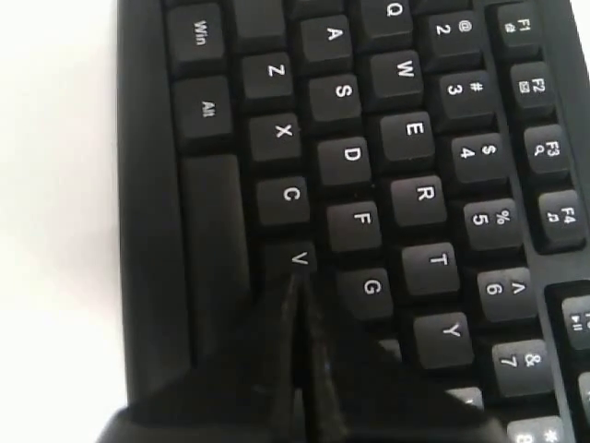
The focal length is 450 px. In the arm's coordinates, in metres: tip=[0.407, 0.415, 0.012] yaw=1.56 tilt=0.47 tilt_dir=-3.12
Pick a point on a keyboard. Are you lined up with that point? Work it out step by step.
Keyboard: at (390, 148)
Spot straight below the gripper: (299, 329)
Offset right in the image ~ 0.025 m
Offset up in the image ~ 0.051 m
Image right, in the arm's axes = (cos(yaw), sin(yaw)) = (cos(1.56), sin(1.56)) = (0.011, 1.000)
Image up, in the arm's axes = (-sin(yaw), cos(yaw)) = (-1.000, 0.011)
Move = offset right * image right + offset up * image up = 0.025 * (0.011, 1.000) + 0.051 * (-1.000, 0.011) = (-0.051, 0.026) m
Target = tip + move = (0.407, 0.415) + (-0.051, 0.026) = (0.356, 0.441) m
Distance to move = sqrt((-0.051)**2 + 0.026**2) = 0.057 m
Lined up (within 0.02 m)? 0.057 >= 0.02, so no
